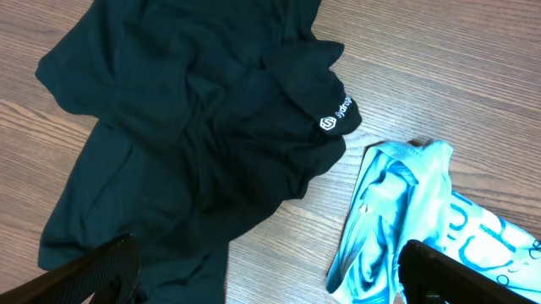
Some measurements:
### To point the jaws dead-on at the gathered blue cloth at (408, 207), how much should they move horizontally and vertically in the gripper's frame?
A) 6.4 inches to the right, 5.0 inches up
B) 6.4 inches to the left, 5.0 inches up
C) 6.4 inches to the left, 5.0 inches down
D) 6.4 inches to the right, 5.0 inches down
D) 6.4 inches to the right, 5.0 inches down

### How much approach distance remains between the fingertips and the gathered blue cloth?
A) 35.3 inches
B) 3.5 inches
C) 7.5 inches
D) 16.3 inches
C) 7.5 inches

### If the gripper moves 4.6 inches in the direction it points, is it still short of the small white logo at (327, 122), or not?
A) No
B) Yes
B) Yes

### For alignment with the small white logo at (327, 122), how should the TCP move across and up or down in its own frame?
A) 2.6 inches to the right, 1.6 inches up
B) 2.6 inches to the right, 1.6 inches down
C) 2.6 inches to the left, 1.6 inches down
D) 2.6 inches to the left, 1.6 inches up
B) 2.6 inches to the right, 1.6 inches down

